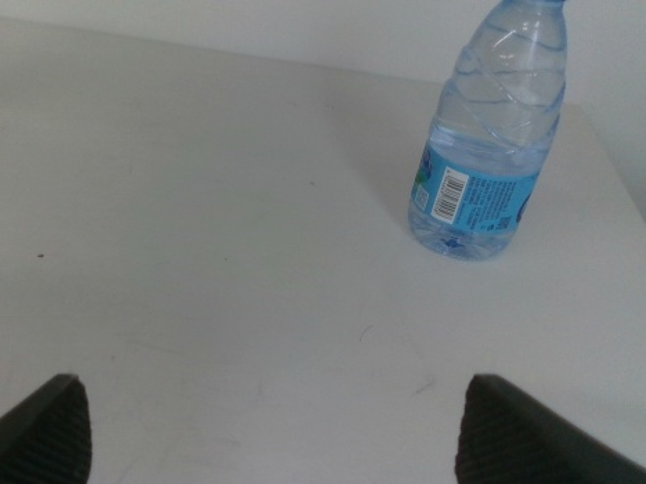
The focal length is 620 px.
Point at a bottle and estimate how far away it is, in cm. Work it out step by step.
Pixel: (497, 118)
Edge pixels: (438, 105), (551, 143)
Size in pixels = √((551 − 438)² + (143 − 105)²) = 119 px
Real size ≈ 6.1 cm
Depth = focal length × real size ÷ size in pixels = 620 × 6.1 ÷ 119 = 31.8 cm
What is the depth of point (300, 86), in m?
0.561
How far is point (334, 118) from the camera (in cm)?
51.7
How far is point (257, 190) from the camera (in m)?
0.420
